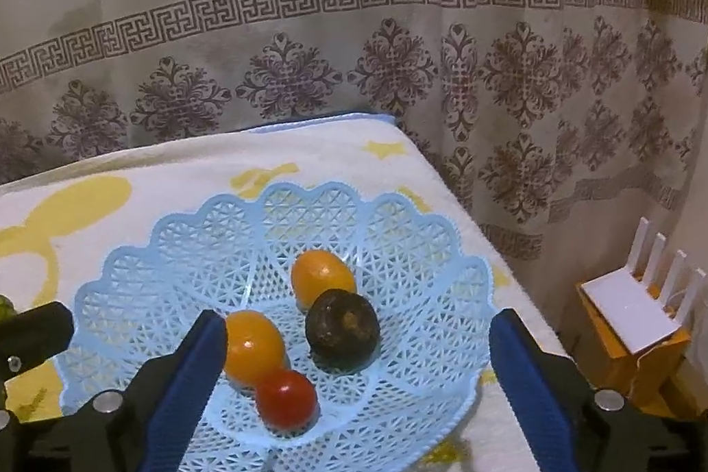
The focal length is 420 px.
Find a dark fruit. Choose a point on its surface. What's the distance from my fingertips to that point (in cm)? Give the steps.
Where the fingertips would meet: at (358, 323), depth ≈ 12.9 cm
Dark fruit: at (342, 322), depth ≈ 20.8 cm
Forward = object depth - fingertip depth = 20.8 - 12.9 = 7.9 cm
Right of the fingertips ≈ -0.8 cm
Down from the fingertips ≈ 2.1 cm
Distance = √(forward² + right² + down²) = √(7.9² + (-0.8)² + 2.1²) = 8.2 cm
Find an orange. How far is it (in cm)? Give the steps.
Location: (319, 270)
Edge pixels: (292, 285), (346, 265)
Apparent span = √((346 - 292)² + (285 - 265)²) = 58 px
True span ≈ 3.4 cm
Depth = focal length · true span / apparent span = 420 · 3.4 / 58 = 24.6 cm
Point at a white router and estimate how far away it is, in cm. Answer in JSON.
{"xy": [642, 319], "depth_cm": 72.7}
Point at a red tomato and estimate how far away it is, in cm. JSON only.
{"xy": [284, 393], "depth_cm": 17.4}
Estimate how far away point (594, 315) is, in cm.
79.4
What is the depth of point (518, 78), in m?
0.54
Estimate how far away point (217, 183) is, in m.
0.40
